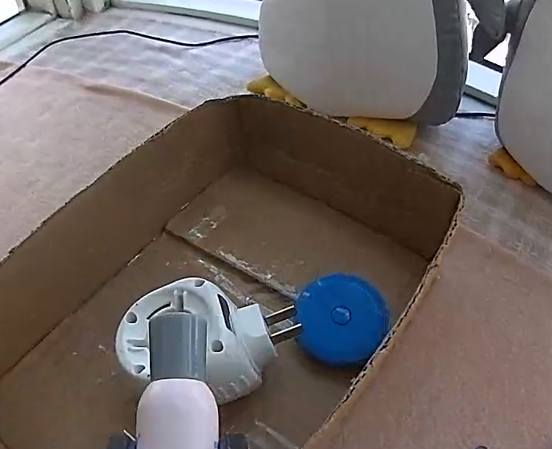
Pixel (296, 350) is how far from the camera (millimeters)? 252
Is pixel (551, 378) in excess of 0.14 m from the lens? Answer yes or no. yes
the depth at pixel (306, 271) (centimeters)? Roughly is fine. 29
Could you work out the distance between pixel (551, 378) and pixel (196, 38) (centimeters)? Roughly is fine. 47
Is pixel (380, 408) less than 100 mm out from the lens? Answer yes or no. no
